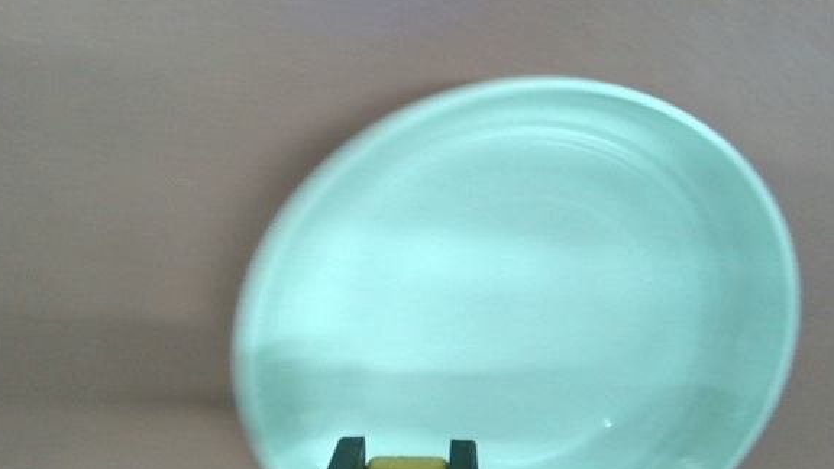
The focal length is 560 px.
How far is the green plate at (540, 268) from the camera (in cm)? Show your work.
Actual size ≈ 20.0 cm
Opposite edges: (254, 259), (795, 338)
Apparent size = √((795 − 254)² + (338 − 259)²) = 547 px
Distance = focal length × actual size / apparent size = 560 × 20.0 / 547 = 20.5 cm
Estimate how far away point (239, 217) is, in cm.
19.3
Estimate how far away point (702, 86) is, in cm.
19.7
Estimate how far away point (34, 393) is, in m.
0.205
